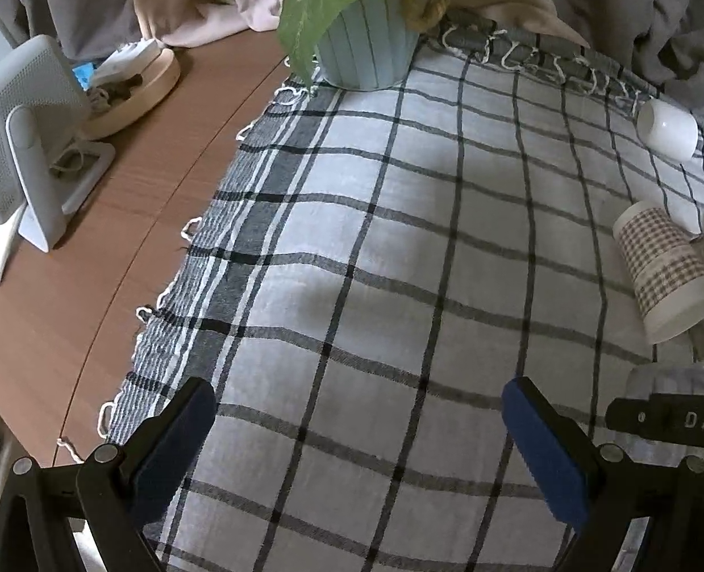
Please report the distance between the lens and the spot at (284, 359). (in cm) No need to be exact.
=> around 21 centimeters
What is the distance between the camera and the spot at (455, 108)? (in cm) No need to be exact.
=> around 30 centimeters
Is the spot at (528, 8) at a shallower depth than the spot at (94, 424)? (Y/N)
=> N
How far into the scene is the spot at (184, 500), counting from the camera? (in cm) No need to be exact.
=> around 17 centimeters
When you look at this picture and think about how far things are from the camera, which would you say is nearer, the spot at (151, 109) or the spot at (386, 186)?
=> the spot at (386, 186)
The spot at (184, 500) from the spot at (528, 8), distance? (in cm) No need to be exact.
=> around 62 centimeters
